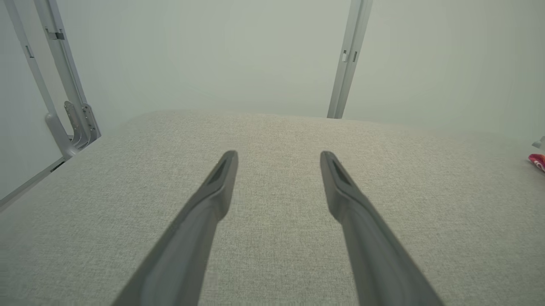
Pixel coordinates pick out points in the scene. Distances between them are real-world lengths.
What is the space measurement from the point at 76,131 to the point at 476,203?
1.318 meters

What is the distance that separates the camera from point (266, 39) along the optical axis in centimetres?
70.8

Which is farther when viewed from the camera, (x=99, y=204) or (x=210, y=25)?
(x=210, y=25)

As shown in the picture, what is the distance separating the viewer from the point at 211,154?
338 mm

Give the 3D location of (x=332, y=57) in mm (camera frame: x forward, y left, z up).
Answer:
(734, -214, 316)

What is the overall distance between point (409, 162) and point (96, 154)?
0.533 m

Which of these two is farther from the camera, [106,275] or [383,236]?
[106,275]

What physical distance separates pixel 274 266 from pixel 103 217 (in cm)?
20.1

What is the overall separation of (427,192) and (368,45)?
61.4 centimetres

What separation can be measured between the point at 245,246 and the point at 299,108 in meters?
0.682

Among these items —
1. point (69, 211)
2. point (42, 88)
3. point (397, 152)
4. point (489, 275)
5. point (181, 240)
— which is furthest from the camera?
point (42, 88)

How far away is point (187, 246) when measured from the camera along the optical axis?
61 mm

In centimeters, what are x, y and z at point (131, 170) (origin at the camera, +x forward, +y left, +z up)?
(29.9, 20.6, -3.6)

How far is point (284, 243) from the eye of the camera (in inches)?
8.64

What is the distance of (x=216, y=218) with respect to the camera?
78mm

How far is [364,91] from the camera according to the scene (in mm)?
804

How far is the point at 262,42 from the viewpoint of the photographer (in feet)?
2.341

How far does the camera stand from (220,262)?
201 millimetres

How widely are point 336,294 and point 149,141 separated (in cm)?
36.3

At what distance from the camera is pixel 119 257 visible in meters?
0.196

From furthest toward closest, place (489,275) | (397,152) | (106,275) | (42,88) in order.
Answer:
(42,88)
(397,152)
(489,275)
(106,275)

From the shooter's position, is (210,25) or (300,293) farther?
(210,25)

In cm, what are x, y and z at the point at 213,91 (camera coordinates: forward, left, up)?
(80.2, 22.7, 21.1)
